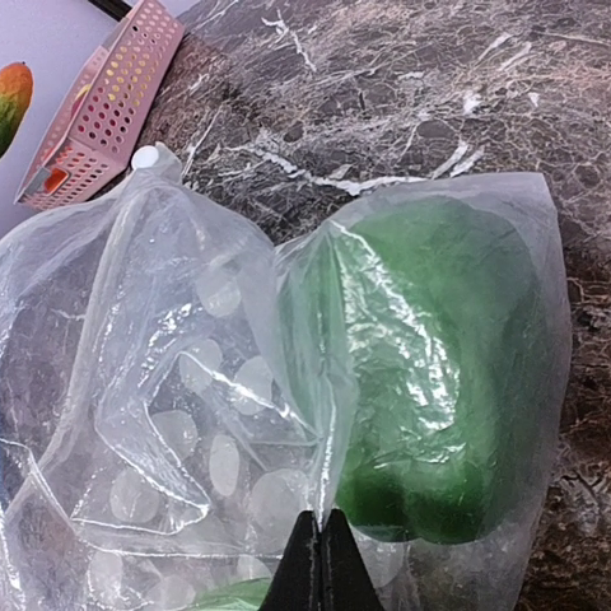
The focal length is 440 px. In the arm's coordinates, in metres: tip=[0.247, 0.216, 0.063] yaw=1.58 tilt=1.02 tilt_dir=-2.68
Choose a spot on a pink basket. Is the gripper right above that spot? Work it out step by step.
Pink basket: at (87, 147)
Spot straight below the gripper: (420, 513)
Gap right in the image ~ -0.299 m
Gap up in the image ~ 0.321 m
Image right, in the arm's axes = (cos(yaw), sin(yaw)) = (cos(1.58), sin(1.58)) = (-0.009, 1.000)
Image up, in the arm's axes = (-sin(yaw), cos(yaw)) = (-1.000, -0.009)
Move = gap right * image right + gap up * image up = -0.299 * (-0.009, 1.000) + 0.321 * (-1.000, -0.009) = (-0.318, -0.302) m
Target = tip + move = (0.247, 0.216) + (-0.318, -0.302) = (-0.071, -0.086) m
Distance to move = sqrt((-0.318)**2 + (-0.302)**2) = 0.439 m
Lined up (within 0.02 m)? 0.439 >= 0.02, so no
